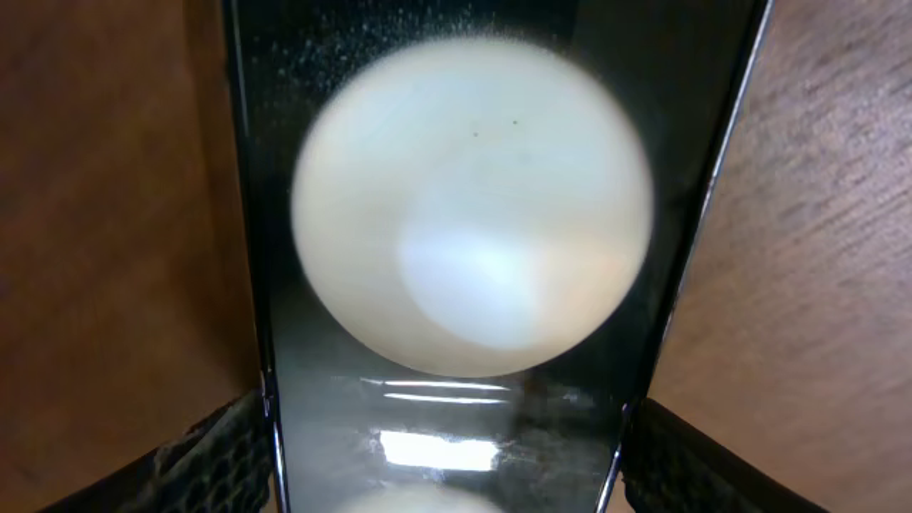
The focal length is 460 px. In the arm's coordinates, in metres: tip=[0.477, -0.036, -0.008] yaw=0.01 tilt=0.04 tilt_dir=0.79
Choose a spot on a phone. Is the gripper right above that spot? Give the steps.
Phone: at (517, 448)
Spot straight below the gripper: (452, 421)
Offset right in the picture ~ 0.013 m
Offset up in the picture ~ 0.001 m
Picture right, in the arm's axes = (cos(yaw), sin(yaw)) = (cos(0.01), sin(0.01)) = (1.000, 0.010)
Picture up, in the arm's axes = (-sin(yaw), cos(yaw)) = (-0.010, 1.000)
Move = offset right * picture right + offset up * picture up = 0.013 * (1.000, 0.010) + 0.001 * (-0.010, 1.000) = (0.013, 0.001) m
New position = tip + move = (0.477, -0.036) + (0.013, 0.001) = (0.490, -0.035) m
Distance to move = sqrt(0.013**2 + 0.001**2) = 0.013 m
Lined up (within 0.02 m)? 0.013 < 0.02, so yes
